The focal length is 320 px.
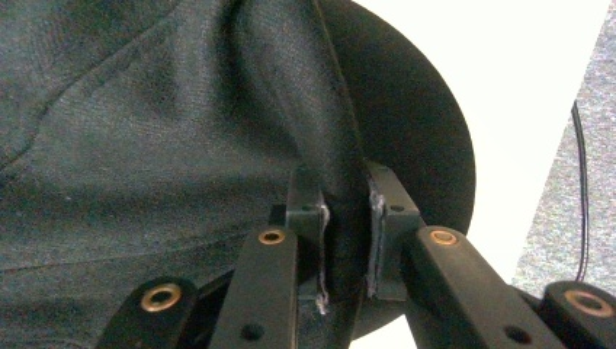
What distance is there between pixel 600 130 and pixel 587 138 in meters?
0.035

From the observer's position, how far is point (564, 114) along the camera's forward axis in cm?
25.5

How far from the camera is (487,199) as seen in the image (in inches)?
10.93

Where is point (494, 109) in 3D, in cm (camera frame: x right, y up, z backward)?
(16.0, 5.5, -26.9)

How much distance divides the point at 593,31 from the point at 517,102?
0.069m

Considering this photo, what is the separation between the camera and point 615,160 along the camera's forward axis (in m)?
0.834

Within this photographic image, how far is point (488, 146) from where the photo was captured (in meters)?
0.273

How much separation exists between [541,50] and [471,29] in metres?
0.056

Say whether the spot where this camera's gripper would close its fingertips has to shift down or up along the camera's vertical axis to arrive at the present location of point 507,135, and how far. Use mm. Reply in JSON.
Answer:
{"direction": "up", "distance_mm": 39}

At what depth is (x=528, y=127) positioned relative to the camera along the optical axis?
26.4 centimetres

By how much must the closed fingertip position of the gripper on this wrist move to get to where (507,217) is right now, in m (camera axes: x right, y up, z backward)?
(0.166, -0.031, -0.162)

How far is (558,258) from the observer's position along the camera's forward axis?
2.927 feet

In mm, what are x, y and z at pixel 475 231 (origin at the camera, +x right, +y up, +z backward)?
(152, -52, -284)

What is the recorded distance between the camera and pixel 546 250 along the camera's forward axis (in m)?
0.896

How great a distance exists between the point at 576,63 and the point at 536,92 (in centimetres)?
3.2

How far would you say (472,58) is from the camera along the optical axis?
0.270m

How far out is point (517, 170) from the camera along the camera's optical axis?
269 mm

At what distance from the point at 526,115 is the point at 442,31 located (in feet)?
0.331

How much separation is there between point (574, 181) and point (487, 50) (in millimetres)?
844

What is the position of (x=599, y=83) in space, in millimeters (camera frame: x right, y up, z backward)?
(762, 236, -820)

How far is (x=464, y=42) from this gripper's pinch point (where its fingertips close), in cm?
23.5
